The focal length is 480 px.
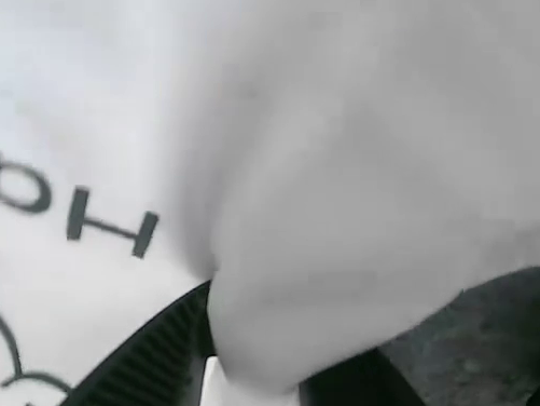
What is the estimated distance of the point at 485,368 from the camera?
15.5 centimetres

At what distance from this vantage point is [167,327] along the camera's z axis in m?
0.133

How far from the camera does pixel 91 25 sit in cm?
12.5

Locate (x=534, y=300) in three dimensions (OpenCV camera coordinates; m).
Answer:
(0.074, 0.028, 0.135)

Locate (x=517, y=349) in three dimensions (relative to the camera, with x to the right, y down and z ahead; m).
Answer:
(0.077, 0.045, 0.148)

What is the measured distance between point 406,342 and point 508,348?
0.103 ft

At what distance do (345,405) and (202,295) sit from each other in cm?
5.8

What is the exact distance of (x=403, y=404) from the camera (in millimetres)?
109

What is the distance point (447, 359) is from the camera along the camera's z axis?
15.3 cm

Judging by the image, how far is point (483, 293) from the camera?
14.4 cm

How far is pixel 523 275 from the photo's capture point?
0.139 meters

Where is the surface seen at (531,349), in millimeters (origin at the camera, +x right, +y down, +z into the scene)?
(81, 45, 148)

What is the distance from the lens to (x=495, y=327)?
0.468 feet

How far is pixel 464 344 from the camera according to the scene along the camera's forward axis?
0.488ft
